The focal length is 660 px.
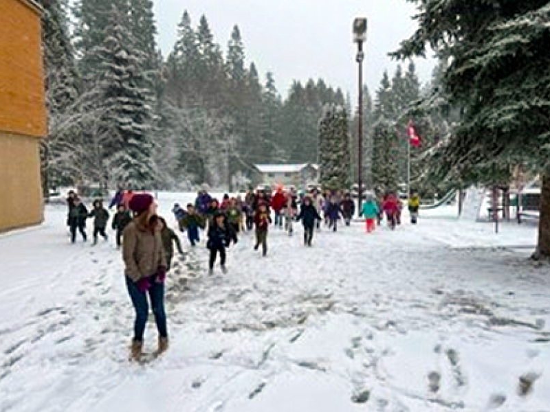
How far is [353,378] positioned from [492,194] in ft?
81.3

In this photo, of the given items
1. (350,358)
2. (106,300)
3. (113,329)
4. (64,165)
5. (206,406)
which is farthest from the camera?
(64,165)

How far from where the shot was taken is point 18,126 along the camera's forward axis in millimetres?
23703

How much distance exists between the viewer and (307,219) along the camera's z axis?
60.8 ft

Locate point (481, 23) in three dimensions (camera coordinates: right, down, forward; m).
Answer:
(4.03, -3.58, 12.79)

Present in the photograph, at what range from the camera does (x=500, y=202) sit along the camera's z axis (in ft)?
117

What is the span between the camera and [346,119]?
213ft

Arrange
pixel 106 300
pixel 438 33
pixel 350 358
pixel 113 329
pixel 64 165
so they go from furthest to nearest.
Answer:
pixel 64 165 > pixel 438 33 > pixel 106 300 > pixel 113 329 > pixel 350 358

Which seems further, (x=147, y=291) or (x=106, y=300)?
(x=106, y=300)

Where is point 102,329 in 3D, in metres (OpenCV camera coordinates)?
(-2.28, 1.64, 8.69)

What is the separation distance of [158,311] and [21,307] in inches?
148

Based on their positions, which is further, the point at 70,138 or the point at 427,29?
the point at 70,138

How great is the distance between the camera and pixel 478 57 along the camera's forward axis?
11.6 metres

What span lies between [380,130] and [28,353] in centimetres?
5338

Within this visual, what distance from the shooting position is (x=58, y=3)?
42.5 m

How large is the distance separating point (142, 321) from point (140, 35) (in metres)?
65.3

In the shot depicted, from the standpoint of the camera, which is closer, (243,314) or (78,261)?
(243,314)

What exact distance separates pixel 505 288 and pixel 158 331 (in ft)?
19.6

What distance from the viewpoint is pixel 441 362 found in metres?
6.96

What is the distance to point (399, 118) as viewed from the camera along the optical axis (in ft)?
46.1

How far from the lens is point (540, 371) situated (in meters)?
6.55

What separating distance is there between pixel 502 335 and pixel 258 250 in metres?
9.81

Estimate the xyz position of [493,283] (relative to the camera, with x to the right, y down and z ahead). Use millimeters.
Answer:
(3744, 1334, 11203)
